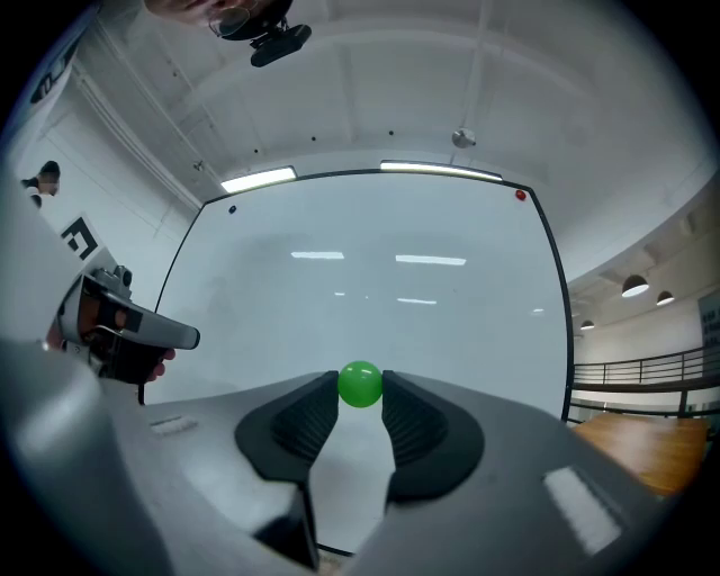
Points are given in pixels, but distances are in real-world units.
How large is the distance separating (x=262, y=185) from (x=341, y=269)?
0.463 meters

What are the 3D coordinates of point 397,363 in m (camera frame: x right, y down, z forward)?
(0.055, 0.114, 0.237)

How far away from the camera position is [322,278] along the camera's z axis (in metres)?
0.307

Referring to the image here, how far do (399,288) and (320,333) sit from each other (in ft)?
0.498

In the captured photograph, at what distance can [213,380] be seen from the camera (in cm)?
27.0

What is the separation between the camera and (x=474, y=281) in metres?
0.259

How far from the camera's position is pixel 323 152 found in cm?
200.3

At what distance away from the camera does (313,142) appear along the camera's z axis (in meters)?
1.894

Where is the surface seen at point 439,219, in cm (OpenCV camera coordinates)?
(15.8, -13.5, 31.1)

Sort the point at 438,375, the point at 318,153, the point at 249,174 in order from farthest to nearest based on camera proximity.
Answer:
the point at 318,153 > the point at 249,174 > the point at 438,375

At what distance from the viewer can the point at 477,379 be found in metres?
0.207

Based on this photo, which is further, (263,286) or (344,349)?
(263,286)

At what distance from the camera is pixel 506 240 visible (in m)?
0.272

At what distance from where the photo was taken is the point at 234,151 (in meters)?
1.951

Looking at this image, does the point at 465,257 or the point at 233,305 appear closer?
the point at 465,257

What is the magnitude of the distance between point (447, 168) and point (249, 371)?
1.882 meters

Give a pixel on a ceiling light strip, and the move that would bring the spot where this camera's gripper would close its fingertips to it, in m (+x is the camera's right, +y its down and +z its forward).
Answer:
(260, 176), offset (-1.146, -1.337, 1.489)

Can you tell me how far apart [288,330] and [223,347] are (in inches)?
6.76
